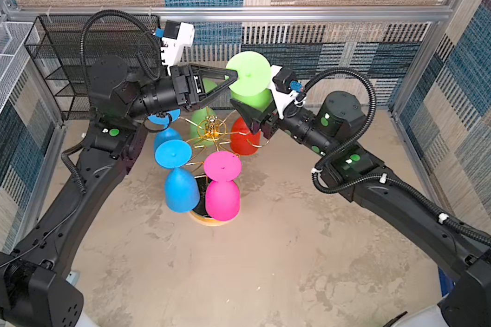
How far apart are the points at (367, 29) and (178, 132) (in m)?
0.643
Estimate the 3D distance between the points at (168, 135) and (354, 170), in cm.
44.5
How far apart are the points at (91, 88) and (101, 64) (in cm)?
3.9
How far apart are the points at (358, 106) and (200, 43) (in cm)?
63.0
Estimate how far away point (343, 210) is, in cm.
98.6
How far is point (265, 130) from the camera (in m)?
0.641
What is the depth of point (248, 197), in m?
1.025
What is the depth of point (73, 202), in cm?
47.7
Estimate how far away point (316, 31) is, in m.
1.041
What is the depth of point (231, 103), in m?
0.675
